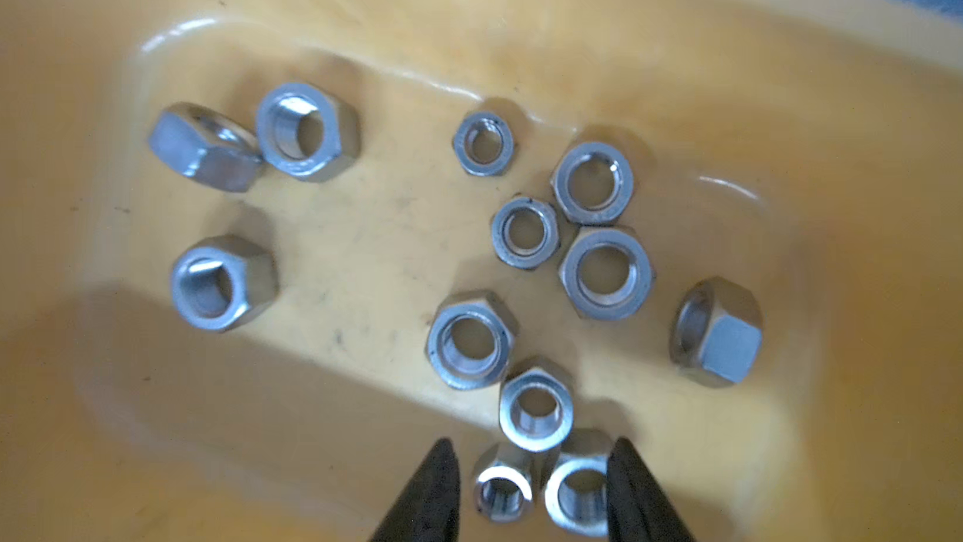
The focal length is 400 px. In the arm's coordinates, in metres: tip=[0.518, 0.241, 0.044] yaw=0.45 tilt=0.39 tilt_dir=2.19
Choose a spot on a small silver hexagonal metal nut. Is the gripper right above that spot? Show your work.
Small silver hexagonal metal nut: at (500, 480)
Going straight down, the gripper lands at: (533, 432)
Gap right in the picture: about -0.010 m
Gap up in the picture: about -0.018 m
Picture right, in the arm's axes = (cos(yaw), sin(yaw)) = (cos(0.45), sin(0.45)) = (0.900, 0.435)
Picture up, in the arm's axes = (-sin(yaw), cos(yaw)) = (-0.435, 0.900)
Move = gap right * picture right + gap up * picture up = -0.010 * (0.900, 0.435) + (-0.018) * (-0.435, 0.900) = (-0.001, -0.021) m
Target = tip + move = (0.518, 0.241) + (-0.001, -0.021) = (0.517, 0.220) m
Length of the move = sqrt((-0.001)^2 + (-0.021)^2) = 0.021 m
Lined up (within 0.02 m)? 0.021 >= 0.02, so no
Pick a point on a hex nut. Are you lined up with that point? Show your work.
Hex nut: at (198, 142)
Going straight down, the gripper lands at: (533, 432)
Gap right in the picture: about -0.084 m
Gap up in the picture: about 0.073 m
Picture right, in the arm's axes = (cos(yaw), sin(yaw)) = (cos(0.45), sin(0.45)) = (0.900, 0.435)
Picture up, in the arm's axes = (-sin(yaw), cos(yaw)) = (-0.435, 0.900)
Move = gap right * picture right + gap up * picture up = -0.084 * (0.900, 0.435) + 0.073 * (-0.435, 0.900) = (-0.107, 0.029) m
Target = tip + move = (0.518, 0.241) + (-0.107, 0.029) = (0.411, 0.270) m
Length of the move = sqrt((-0.107)^2 + 0.029^2) = 0.111 m
Lined up (within 0.02 m)? 0.111 >= 0.02, so no
